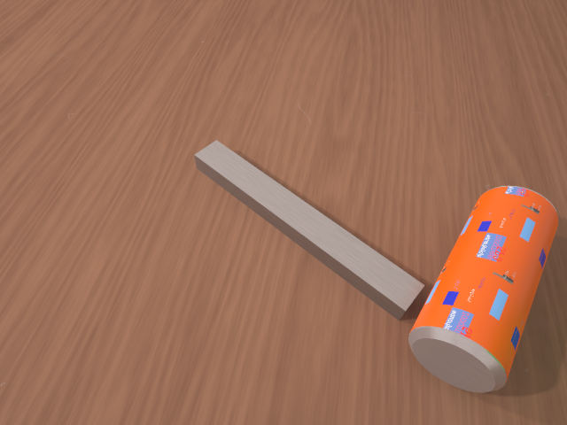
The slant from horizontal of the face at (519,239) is 5°.
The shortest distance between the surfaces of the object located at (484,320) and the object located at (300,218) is 0.6 cm.
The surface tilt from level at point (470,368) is 90°.
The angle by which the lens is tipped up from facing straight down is 38°.
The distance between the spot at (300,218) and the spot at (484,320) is 13.5 cm.
